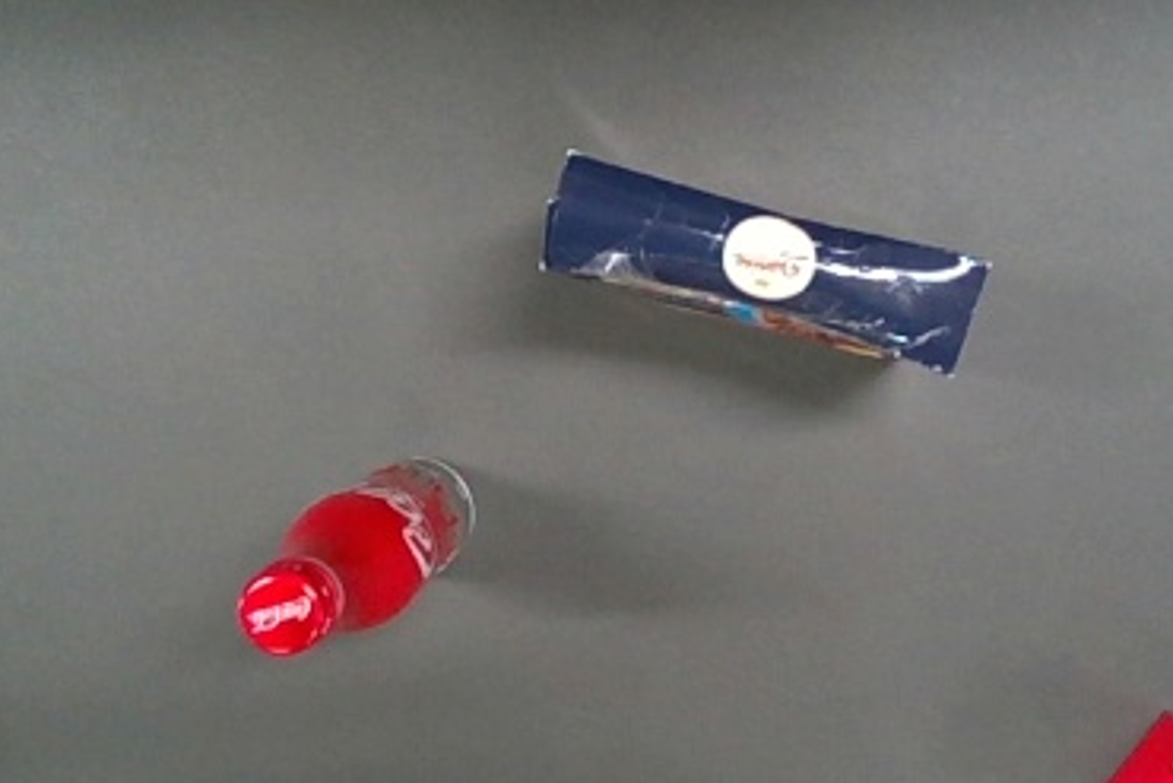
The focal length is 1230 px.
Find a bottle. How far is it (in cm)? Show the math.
Position in the image: (369, 546)
Endpoints: (307, 510), (403, 606)
Size in the image = sqrt((403 - 307)^2 + (606 - 510)^2) = 136 px
Real size ≈ 5.0 cm
Depth = focal length * real size / size in the image = 1230 * 5.0 / 136 = 45.2 cm
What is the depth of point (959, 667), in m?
0.569
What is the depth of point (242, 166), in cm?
55.4
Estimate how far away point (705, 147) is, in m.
0.551
